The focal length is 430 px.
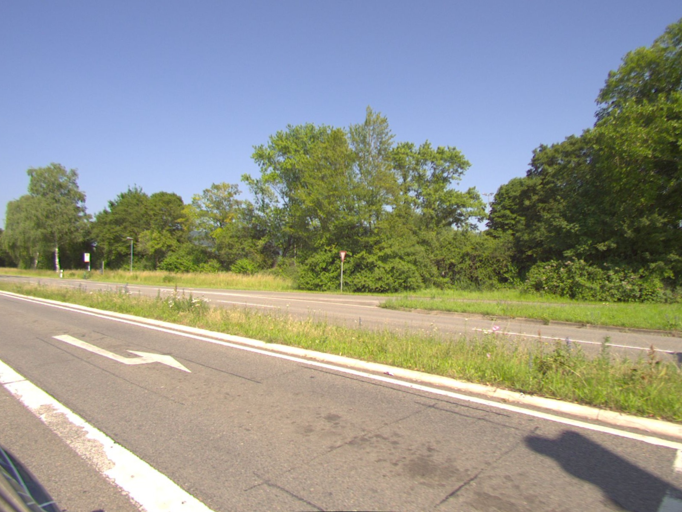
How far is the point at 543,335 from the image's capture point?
9.77m

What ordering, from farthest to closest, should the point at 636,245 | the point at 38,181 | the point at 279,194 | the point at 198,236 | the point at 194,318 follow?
the point at 38,181, the point at 198,236, the point at 279,194, the point at 636,245, the point at 194,318

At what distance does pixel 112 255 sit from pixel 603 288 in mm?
70449

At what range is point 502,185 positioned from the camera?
5960 cm

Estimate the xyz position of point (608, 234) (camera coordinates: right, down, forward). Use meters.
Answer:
(14.11, -1.10, 22.11)

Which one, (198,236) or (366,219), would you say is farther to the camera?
(198,236)

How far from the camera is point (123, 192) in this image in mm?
80311

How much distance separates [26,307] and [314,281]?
16948mm

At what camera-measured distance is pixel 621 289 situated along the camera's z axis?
21.0m

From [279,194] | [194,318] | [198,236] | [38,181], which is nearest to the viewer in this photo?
[194,318]

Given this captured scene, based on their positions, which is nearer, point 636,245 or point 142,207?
point 636,245

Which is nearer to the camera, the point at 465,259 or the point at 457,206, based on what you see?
the point at 465,259

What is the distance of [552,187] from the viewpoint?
30.9 m

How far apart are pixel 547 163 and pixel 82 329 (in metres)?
33.2

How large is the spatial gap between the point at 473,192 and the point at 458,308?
3177 centimetres

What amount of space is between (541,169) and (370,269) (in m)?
16.4

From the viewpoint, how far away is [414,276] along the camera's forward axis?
90.3 feet

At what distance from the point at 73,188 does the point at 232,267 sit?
4163 centimetres

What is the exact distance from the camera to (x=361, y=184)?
31.5m

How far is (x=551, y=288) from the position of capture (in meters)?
23.5

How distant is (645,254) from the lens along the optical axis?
20719 millimetres

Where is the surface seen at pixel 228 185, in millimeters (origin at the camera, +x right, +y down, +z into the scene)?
(-15435, -9377, 58605)

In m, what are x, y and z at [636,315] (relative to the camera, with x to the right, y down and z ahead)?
(8.69, 1.70, 12.34)
